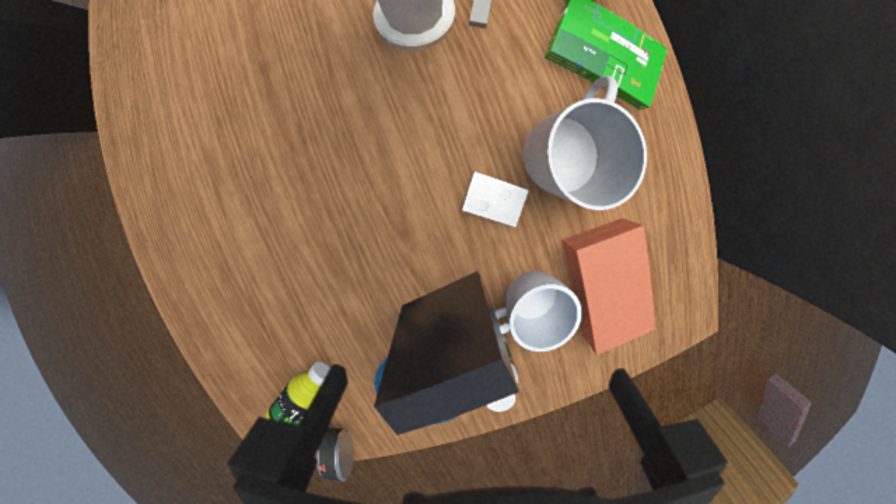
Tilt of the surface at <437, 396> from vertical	90°
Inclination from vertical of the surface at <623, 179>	1°
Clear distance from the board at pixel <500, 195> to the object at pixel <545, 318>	0.06 m
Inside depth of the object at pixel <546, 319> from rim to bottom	0.06 m
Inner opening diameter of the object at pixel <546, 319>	0.07 m
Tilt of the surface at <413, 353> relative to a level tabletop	90°
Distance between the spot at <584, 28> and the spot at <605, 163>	0.16 m
